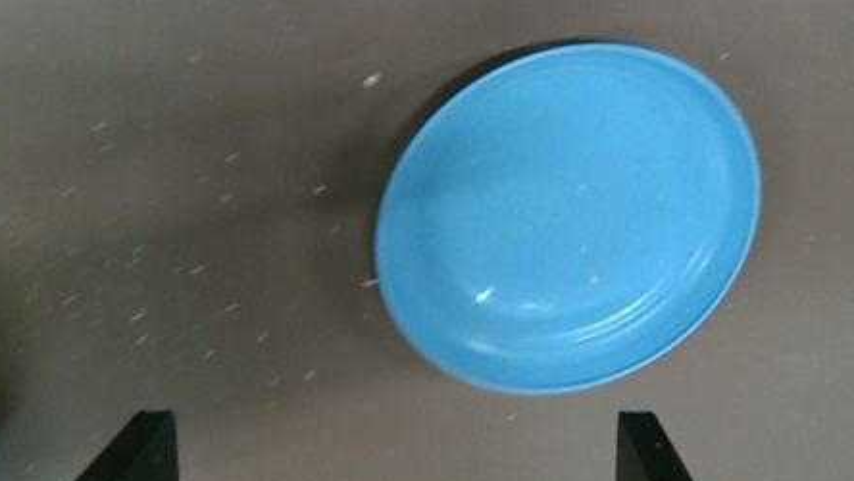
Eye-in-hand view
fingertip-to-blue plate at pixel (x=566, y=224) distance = 0.244 m
